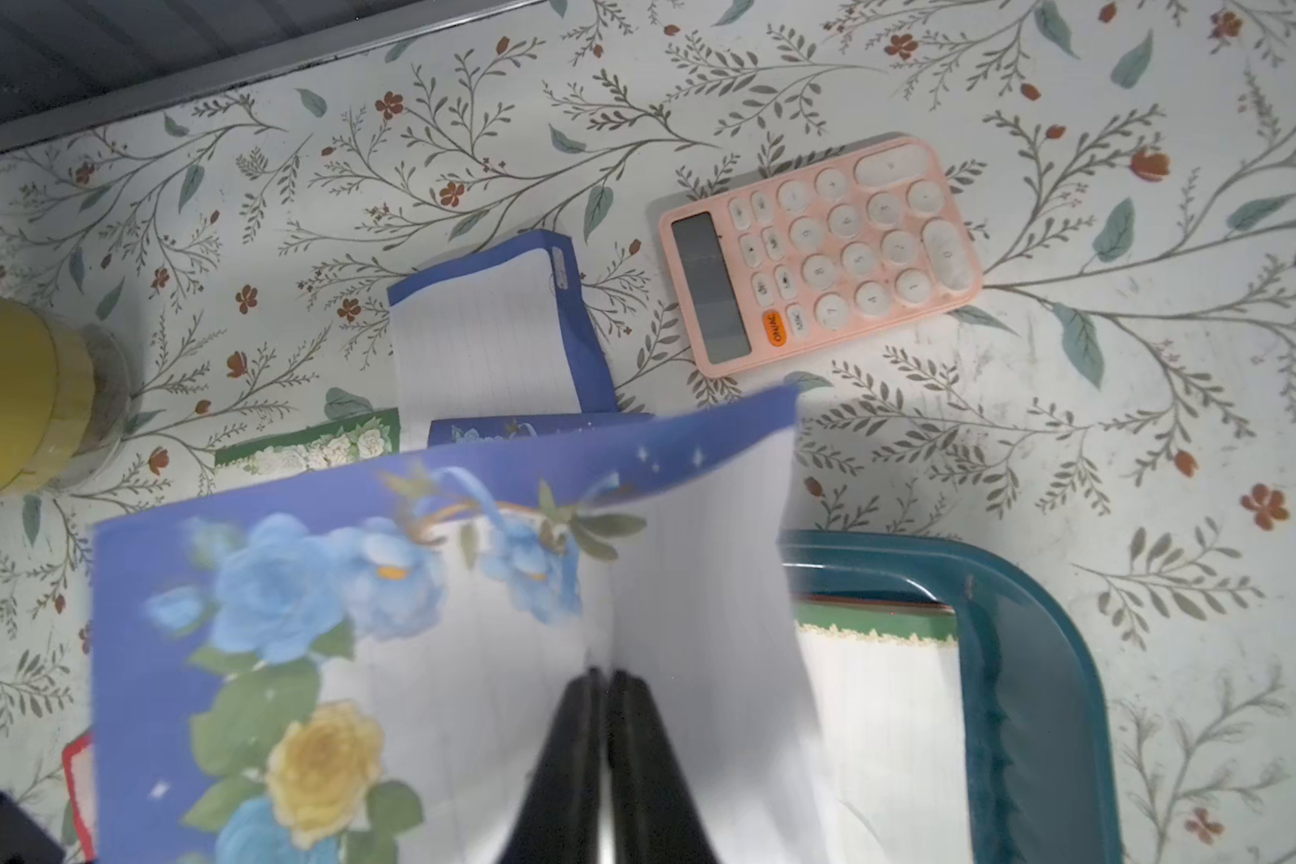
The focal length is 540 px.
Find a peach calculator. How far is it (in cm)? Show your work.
Position in the image: (817, 257)
Opposite edges: (678, 299), (959, 213)
Span in pixels = √((959 − 678)² + (299 − 213)²) = 294 px
Real span ≈ 14.1 cm
Depth = focal length × real span ÷ span in pixels = 540 × 14.1 ÷ 294 = 25.9 cm
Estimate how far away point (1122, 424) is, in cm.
24.2
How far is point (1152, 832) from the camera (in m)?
0.220
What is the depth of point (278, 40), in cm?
39.5
